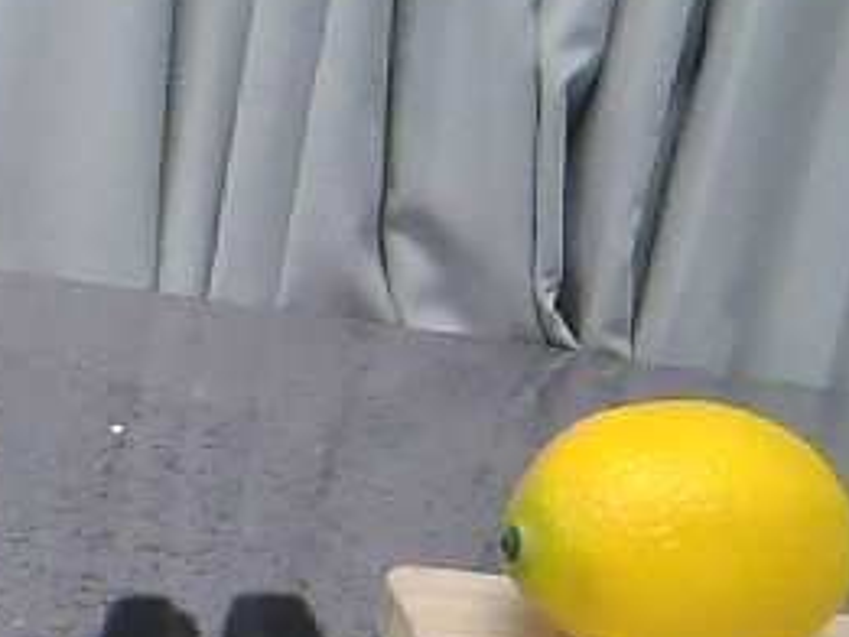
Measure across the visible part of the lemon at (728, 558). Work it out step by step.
Physical size ≈ 7.6 cm
Edge pixels: (534, 461), (834, 611)
Size in the image = sqrt((834 - 534)^2 + (611 - 461)^2) = 335 px
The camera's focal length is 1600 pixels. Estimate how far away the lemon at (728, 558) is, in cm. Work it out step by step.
Depth = focal length * physical size / size in the image = 1600 * 7.6 / 335 = 36.3 cm
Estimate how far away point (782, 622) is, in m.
0.370
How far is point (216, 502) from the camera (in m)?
0.505
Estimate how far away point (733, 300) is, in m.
0.785
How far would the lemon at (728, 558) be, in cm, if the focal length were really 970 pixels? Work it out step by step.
Depth = focal length * physical size / size in the image = 970 * 7.6 / 335 = 22.0 cm
